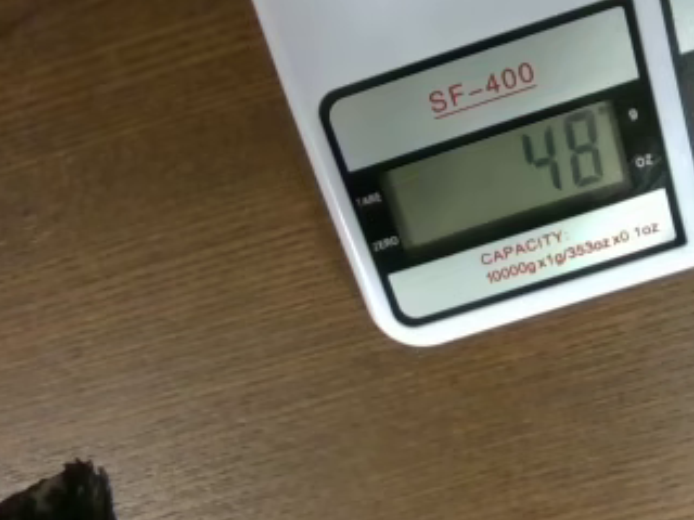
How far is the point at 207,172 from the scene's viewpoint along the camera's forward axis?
7.18 inches

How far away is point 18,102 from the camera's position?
18.7 centimetres

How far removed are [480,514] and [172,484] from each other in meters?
0.084

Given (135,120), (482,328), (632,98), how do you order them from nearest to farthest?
(632,98), (482,328), (135,120)

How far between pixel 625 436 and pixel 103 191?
0.486ft

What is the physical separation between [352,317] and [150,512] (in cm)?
8.1

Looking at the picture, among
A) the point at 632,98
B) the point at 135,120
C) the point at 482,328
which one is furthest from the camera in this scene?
the point at 135,120

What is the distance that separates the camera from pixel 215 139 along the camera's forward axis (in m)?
0.180

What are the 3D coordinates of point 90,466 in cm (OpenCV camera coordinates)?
(-6.7, 5.5, 19.9)

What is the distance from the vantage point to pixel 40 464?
20.6 cm

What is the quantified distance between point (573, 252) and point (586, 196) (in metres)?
0.013

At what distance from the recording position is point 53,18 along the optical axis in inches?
7.16

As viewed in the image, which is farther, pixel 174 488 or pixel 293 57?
pixel 174 488

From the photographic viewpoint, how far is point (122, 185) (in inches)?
7.35

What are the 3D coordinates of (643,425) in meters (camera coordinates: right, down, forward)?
(0.077, 0.044, 0.174)

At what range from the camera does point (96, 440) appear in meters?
0.202

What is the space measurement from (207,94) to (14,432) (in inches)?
4.22

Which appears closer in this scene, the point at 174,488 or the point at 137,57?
the point at 137,57

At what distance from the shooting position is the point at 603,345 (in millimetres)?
173

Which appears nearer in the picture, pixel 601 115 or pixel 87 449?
pixel 601 115

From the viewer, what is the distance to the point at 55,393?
20.1 cm

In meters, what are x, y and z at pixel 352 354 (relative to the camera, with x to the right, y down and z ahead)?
(0.002, 0.025, 0.185)

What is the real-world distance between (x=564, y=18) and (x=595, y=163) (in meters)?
0.031
